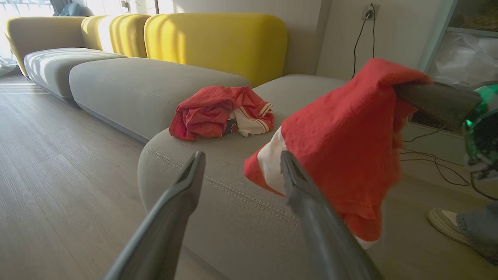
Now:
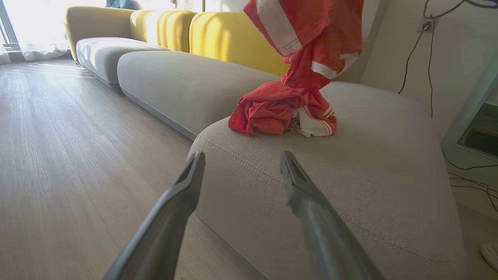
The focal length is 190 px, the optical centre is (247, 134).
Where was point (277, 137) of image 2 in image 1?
[217, 140]
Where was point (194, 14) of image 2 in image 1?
[147, 17]
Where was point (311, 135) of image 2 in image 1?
[249, 134]
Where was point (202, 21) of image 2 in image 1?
[155, 24]
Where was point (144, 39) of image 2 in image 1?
[99, 47]
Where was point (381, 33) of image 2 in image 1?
[329, 24]
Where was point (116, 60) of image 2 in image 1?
[67, 73]
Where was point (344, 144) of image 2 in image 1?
hidden
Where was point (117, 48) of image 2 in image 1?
[67, 60]
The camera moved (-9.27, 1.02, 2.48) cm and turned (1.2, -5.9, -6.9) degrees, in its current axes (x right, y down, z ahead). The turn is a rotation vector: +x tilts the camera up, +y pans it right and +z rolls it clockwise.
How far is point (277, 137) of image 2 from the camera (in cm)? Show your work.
In image 1: (217, 140)
Lens distortion: small
Corrected for the turn = (217, 140) rotated by (-1.2, 5.9, 6.9) degrees = (236, 141)
Shift in x = 236 - 277 = -41 px
Pixels from centre = 236 - 247 = -11 px
Depth = (focal length * move right - pixels from centre * move ahead) / shift = (190 * (-9.27) - (-11) * 2.48) / (-41) = (-1761.3 - (-27.28)) / (-41) = -1734.02 / (-41) = 42.3 cm
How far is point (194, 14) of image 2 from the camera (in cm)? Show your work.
In image 1: (147, 17)
Lens distortion: small
Corrected for the turn = (147, 17) rotated by (-1.2, 5.9, 6.9) degrees = (185, 18)
Shift in x = 185 - 194 = -9 px, too small to triangulate
Depth by eye ~ 169.1 cm
